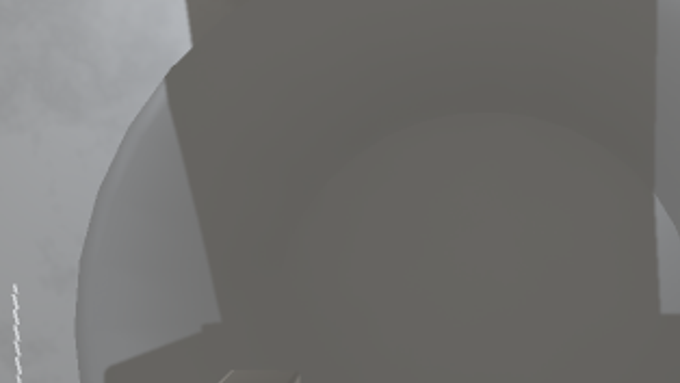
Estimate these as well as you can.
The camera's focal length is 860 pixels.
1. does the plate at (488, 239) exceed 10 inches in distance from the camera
No
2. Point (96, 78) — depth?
6.6 inches
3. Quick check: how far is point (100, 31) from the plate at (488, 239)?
3.2 inches
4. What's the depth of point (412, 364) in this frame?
6.5 inches
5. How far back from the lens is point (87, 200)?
6.8 inches
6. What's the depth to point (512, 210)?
6.2 inches
